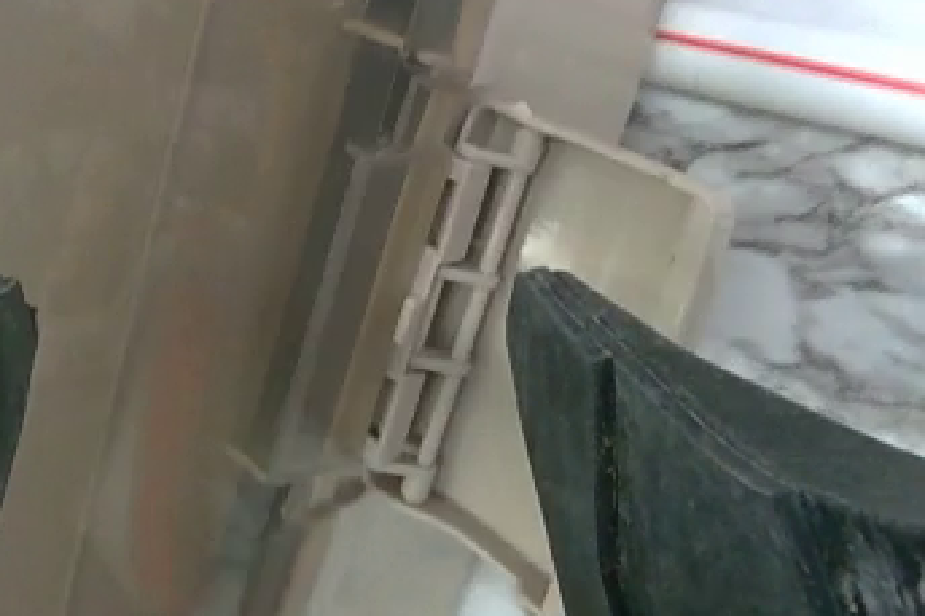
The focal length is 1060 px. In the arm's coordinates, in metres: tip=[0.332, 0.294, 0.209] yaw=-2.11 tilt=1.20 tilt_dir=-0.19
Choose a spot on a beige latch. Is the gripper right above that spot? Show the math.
Beige latch: pixel (477, 289)
Spot straight below the gripper: (742, 325)
Error right in the picture ≈ -0.010 m
Error up in the picture ≈ 0.006 m
Picture right, in the arm's axes = (cos(yaw), sin(yaw)) = (cos(-2.11), sin(-2.11)) = (-0.513, -0.858)
Picture up, in the arm's axes = (-sin(yaw), cos(yaw)) = (0.858, -0.513)
Move = error right · picture right + error up · picture up = -0.010 · (-0.513, -0.858) + 0.006 · (0.858, -0.513) = (0.010, 0.006) m
Target = tip + move = (0.332, 0.294) + (0.010, 0.006) = (0.342, 0.300) m
Length of the move = √(0.010² + 0.006²) = 0.012 m
Lined up (within 0.02 m)? 0.012 < 0.02, so yes
